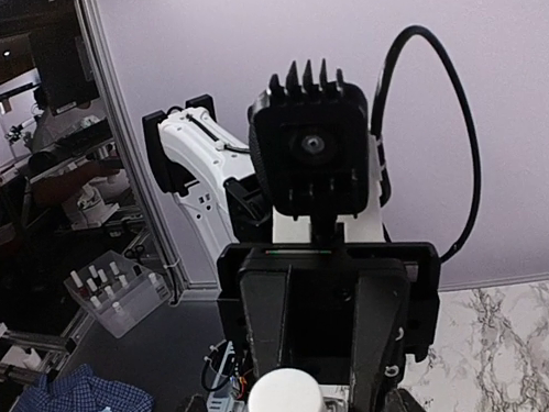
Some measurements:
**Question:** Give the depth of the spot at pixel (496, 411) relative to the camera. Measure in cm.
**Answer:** approx. 42.6 centimetres

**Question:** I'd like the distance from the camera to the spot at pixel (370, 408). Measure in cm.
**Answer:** approx. 10.3 centimetres

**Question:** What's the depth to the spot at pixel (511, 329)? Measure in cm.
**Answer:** approx. 54.9 centimetres

